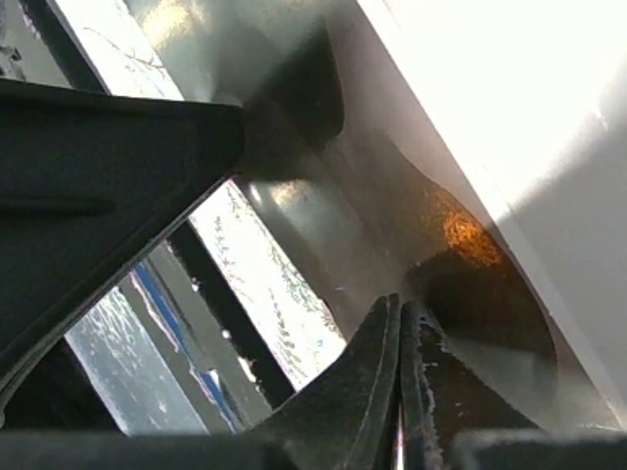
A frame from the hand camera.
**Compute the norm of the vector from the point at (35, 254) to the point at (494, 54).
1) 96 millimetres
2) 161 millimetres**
1)

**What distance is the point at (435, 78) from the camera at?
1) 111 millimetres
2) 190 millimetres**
1)

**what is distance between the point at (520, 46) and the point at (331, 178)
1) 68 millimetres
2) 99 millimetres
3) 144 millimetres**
1)

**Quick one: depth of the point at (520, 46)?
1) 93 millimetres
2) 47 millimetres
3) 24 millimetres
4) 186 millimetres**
1)

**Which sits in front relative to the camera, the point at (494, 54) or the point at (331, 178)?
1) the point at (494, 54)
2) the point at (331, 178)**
1)

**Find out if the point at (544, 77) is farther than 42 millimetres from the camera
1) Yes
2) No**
1)

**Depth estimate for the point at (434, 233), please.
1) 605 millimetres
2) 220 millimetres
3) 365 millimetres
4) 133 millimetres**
4)

